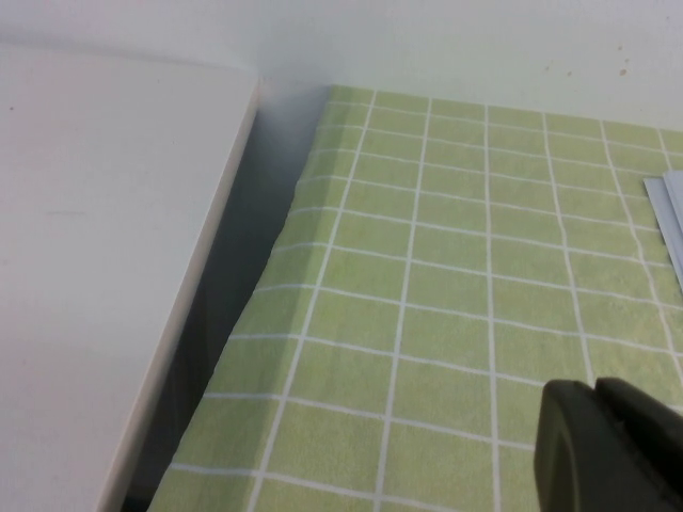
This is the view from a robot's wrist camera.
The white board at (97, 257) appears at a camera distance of thirty-seven centimetres.
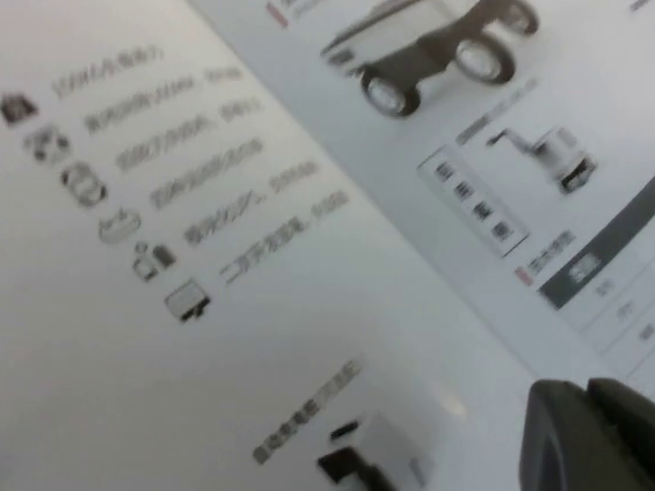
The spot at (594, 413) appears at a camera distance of ten centimetres.
